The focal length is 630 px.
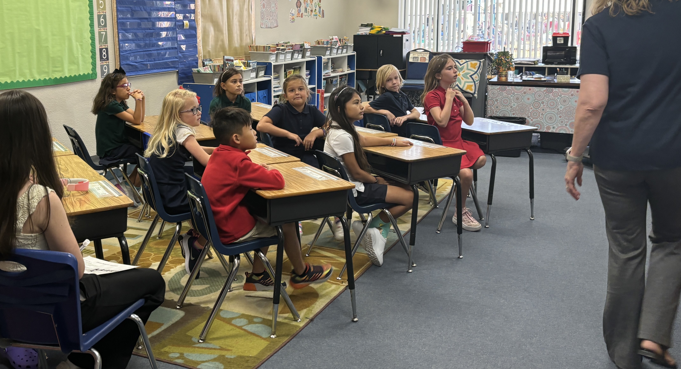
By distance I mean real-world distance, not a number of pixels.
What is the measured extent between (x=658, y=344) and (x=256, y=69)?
5.51 m

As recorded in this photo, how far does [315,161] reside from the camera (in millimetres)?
4262

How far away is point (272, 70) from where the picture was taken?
7654 mm

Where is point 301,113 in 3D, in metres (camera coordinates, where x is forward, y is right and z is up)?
(4.31, -0.27, 0.49)

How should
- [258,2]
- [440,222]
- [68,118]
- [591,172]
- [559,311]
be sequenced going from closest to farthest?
[559,311] < [440,222] < [68,118] < [591,172] < [258,2]

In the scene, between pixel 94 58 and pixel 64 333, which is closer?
pixel 64 333

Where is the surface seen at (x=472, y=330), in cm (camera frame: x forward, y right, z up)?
(303, 61, -68)

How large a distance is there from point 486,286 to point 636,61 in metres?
1.59

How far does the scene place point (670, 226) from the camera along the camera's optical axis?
97.5 inches

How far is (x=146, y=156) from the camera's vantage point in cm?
354

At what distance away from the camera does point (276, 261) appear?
287 centimetres

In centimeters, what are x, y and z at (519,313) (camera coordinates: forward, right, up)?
(323, 88, -64)

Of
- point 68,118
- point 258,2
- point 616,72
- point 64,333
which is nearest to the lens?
point 64,333

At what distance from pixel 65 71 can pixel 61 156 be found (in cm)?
188

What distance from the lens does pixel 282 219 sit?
2828 mm

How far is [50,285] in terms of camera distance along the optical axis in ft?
6.05

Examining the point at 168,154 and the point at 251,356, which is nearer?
the point at 251,356

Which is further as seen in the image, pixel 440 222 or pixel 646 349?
pixel 440 222

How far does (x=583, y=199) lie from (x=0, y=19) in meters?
4.85

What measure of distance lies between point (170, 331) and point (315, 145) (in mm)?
1790

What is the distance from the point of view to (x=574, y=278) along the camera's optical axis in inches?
146

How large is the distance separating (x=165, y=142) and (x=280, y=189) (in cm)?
99

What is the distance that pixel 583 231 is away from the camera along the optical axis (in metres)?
4.58
